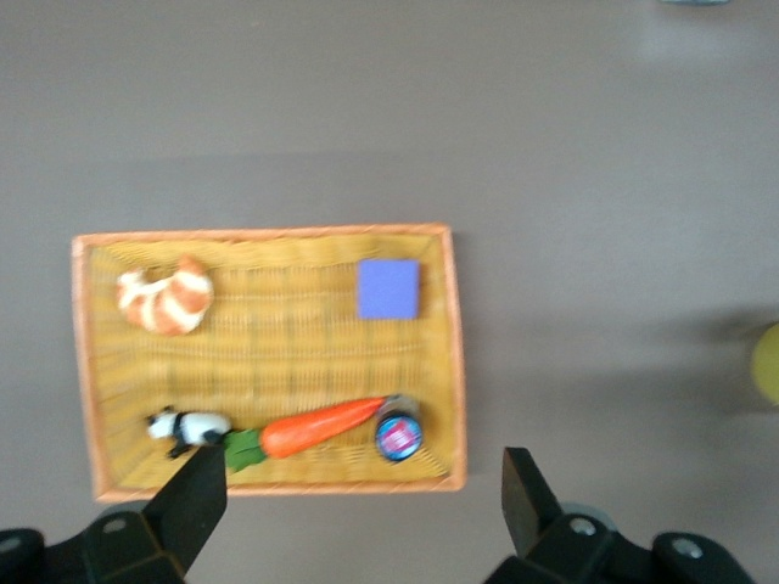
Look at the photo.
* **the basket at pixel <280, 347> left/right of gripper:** left
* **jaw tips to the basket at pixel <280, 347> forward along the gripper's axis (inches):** 15.2
